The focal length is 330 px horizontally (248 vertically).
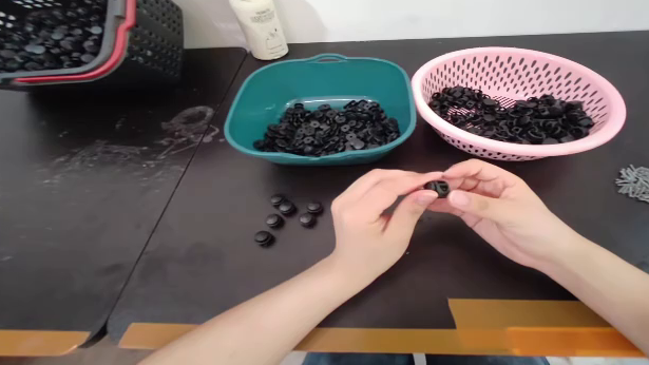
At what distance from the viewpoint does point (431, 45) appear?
0.563 m

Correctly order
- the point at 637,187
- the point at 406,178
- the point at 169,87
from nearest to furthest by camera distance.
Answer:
1. the point at 406,178
2. the point at 637,187
3. the point at 169,87

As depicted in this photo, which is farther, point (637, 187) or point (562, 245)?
point (637, 187)

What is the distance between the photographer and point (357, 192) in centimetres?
26.5

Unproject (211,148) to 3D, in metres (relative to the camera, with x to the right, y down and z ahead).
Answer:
(-0.152, -0.064, 0.468)

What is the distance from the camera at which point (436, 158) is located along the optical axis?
1.655ft

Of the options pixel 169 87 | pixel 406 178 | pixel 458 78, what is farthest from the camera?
pixel 169 87

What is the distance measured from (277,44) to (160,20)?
179 millimetres

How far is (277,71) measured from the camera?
43.8 cm

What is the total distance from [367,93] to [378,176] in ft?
0.825

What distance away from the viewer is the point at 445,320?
0.322 meters

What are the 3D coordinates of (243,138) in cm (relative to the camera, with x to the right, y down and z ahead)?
(-9.5, -7.0, 40.1)

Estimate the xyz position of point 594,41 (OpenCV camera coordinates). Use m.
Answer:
(0.456, -0.308, 0.467)

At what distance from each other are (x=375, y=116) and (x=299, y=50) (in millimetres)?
308

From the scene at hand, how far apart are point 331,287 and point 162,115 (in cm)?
42.2

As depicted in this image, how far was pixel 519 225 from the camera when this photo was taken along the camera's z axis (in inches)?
9.95

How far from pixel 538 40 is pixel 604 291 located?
19.72 inches

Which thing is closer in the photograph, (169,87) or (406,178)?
(406,178)

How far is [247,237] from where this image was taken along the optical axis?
388 mm

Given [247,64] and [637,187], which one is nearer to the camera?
[637,187]

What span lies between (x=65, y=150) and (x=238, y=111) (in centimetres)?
29.2

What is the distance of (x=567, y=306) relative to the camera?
12.34 inches

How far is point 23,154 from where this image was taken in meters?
0.526
